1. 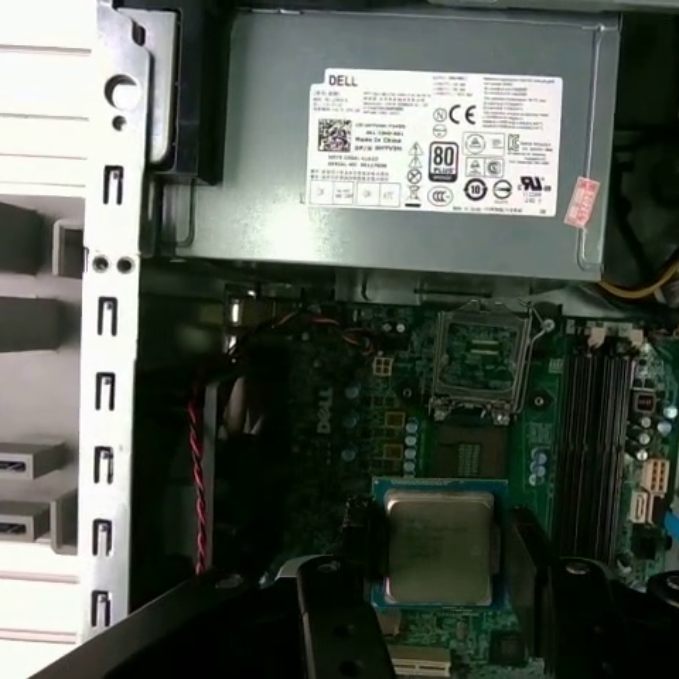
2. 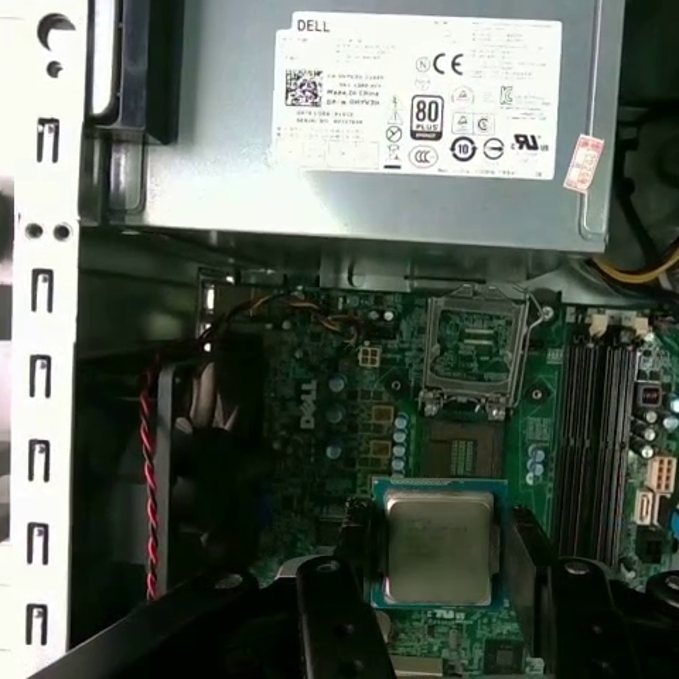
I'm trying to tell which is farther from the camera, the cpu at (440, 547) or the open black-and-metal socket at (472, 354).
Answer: the open black-and-metal socket
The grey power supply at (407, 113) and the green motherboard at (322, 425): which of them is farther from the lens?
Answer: the green motherboard
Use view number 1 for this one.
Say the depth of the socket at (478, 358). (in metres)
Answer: 0.317m
